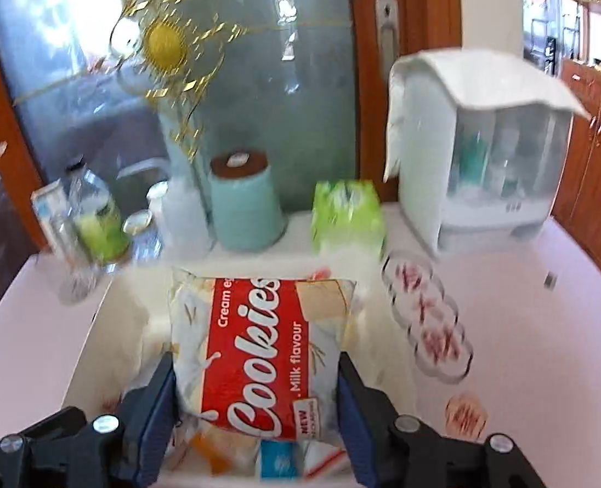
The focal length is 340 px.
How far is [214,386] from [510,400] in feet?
1.214

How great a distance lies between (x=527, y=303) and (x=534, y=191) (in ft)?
0.542

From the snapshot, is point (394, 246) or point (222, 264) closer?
point (222, 264)

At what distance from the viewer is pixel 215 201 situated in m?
0.490

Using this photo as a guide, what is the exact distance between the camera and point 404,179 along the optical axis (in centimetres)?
52.0

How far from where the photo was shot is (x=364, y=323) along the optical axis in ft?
1.298

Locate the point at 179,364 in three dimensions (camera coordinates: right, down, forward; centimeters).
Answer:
(-3.7, 3.7, 9.4)

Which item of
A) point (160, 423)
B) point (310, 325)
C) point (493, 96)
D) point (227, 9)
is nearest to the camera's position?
point (160, 423)

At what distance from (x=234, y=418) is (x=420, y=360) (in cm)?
32.7

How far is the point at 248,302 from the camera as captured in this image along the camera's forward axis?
107 millimetres

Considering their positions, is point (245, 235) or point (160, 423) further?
point (245, 235)

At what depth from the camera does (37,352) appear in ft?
1.212

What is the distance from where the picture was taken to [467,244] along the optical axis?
47.8 centimetres

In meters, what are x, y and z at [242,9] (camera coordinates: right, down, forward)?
(-0.074, -0.361, 0.414)

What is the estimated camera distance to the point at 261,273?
1.261 ft

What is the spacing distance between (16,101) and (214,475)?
65.8 cm

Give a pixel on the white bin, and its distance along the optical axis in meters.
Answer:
(101, 333), 0.313 meters

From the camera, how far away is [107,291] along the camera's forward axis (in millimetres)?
344
